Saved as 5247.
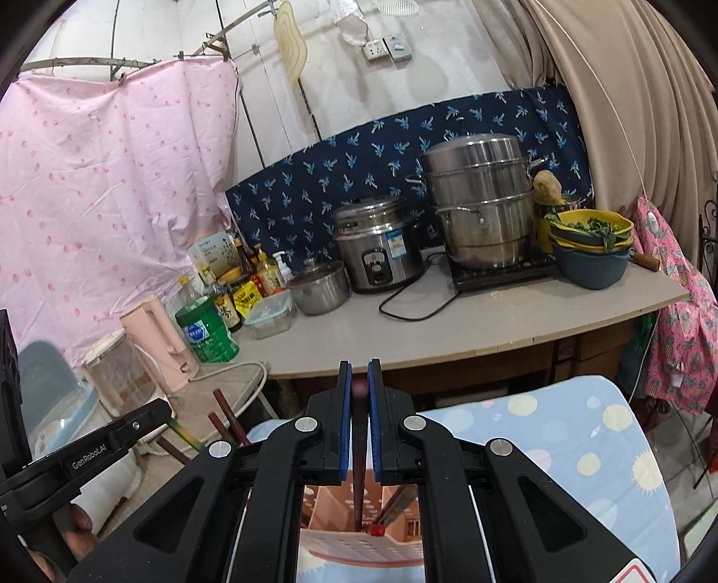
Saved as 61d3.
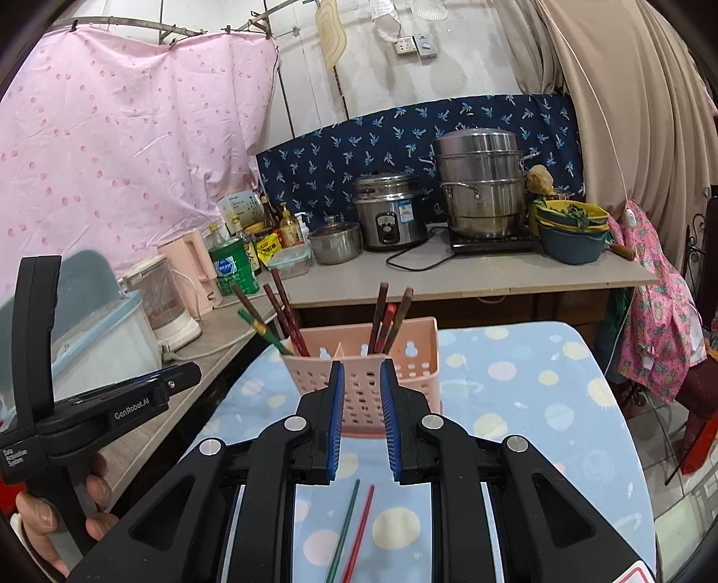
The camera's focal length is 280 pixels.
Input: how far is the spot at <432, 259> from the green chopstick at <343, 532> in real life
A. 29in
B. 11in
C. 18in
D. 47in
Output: A
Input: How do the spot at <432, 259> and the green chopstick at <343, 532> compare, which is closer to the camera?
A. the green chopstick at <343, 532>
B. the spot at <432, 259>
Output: A
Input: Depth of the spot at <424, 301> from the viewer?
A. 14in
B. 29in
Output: B
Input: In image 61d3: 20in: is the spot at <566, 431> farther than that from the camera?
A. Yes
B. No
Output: B
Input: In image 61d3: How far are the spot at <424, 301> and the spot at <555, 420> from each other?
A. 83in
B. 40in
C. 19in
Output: C
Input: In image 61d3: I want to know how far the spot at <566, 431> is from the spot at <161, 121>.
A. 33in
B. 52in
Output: B
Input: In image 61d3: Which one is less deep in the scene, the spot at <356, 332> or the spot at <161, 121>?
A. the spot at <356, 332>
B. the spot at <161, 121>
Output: A
